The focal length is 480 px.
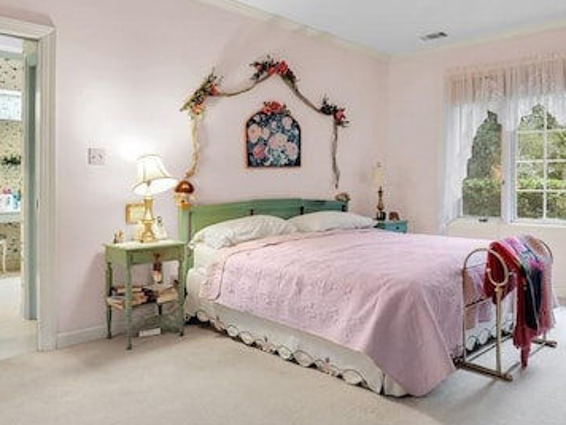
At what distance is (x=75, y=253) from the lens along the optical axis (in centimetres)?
371

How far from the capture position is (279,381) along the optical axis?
2926 millimetres

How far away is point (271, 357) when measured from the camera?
3.33m

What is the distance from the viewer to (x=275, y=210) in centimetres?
484

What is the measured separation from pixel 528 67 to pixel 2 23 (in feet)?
14.8

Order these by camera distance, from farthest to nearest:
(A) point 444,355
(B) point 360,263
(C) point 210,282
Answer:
(C) point 210,282, (B) point 360,263, (A) point 444,355

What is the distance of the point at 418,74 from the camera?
5.69m

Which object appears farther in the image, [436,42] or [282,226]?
[436,42]

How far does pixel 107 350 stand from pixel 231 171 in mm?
1820

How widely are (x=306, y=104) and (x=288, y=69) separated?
0.43 metres

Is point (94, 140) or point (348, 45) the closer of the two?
point (94, 140)

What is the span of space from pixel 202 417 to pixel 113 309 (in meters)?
1.66

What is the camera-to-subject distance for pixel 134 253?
141 inches

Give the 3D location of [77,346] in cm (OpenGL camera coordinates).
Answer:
(-143, -93, -368)

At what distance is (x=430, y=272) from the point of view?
276 centimetres

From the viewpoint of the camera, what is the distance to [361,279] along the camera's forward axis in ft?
9.10

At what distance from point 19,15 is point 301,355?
9.54ft

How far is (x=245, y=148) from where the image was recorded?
466cm

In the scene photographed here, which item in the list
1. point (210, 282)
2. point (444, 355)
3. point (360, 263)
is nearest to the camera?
point (444, 355)

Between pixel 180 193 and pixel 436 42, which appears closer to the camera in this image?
pixel 180 193

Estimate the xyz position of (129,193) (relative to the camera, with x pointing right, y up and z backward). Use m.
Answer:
(-1.18, 0.16, -3.95)

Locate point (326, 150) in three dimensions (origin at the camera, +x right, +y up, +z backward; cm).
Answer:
(51, 71, -540)

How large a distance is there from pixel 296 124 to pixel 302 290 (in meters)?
2.46
